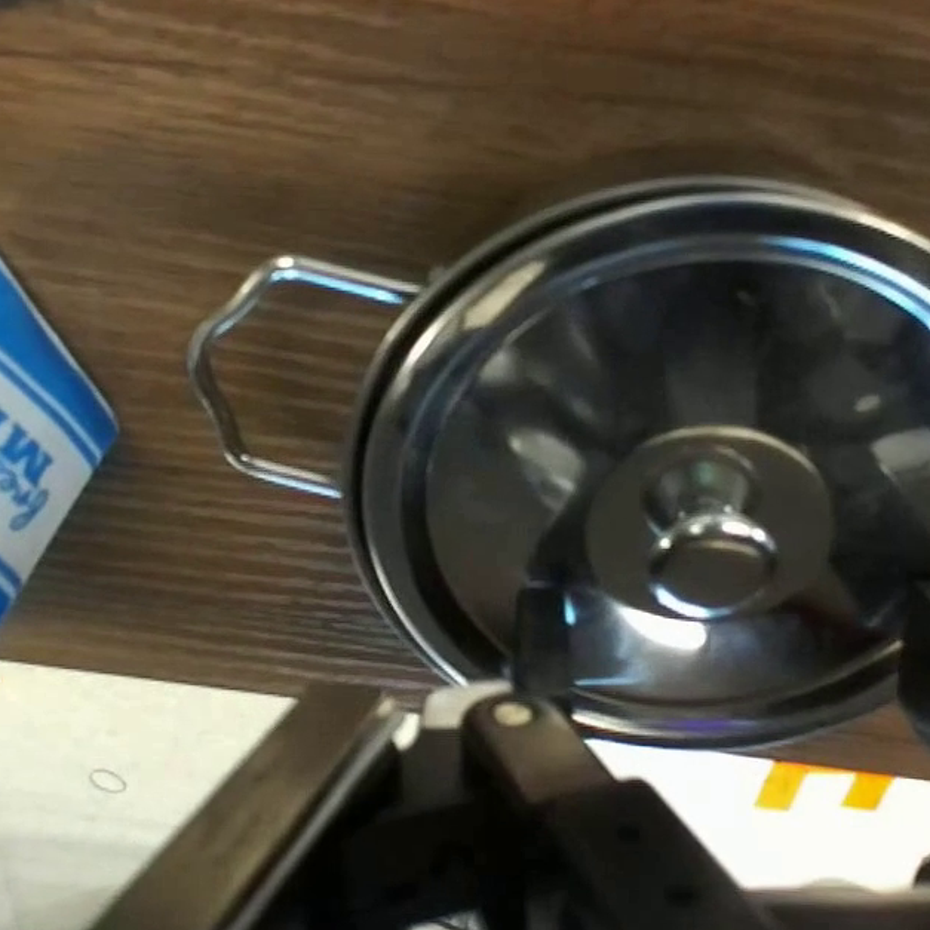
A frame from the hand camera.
### If this photo were placed immediately to the left of another photo, would the lid be closer to the join than to this photo's outer edge? Answer in JSON.
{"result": "yes"}

### Should a claim that the lid takes up more space than the round knob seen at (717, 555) be corrected? Answer in JSON.
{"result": "no"}

